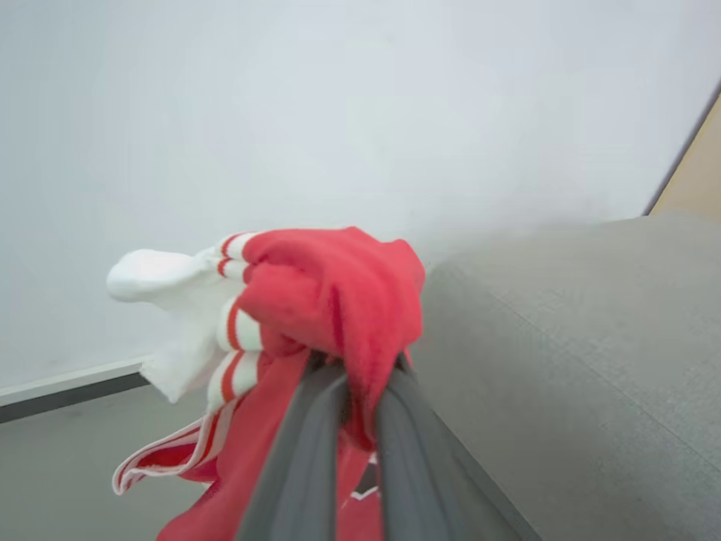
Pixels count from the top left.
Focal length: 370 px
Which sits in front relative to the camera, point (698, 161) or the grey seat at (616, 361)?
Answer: The nearer to the camera, of point (698, 161) and the grey seat at (616, 361), is the grey seat at (616, 361).
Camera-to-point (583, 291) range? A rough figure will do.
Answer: From the viewpoint of this photo, point (583, 291) is 0.52 m away.
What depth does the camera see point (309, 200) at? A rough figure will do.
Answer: The distance between the camera and point (309, 200) comes out to 0.65 m.
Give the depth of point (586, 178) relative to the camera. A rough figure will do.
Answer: From the viewpoint of this photo, point (586, 178) is 1.15 m away.
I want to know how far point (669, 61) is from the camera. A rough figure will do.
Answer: The distance between the camera and point (669, 61) comes out to 1.05 m.
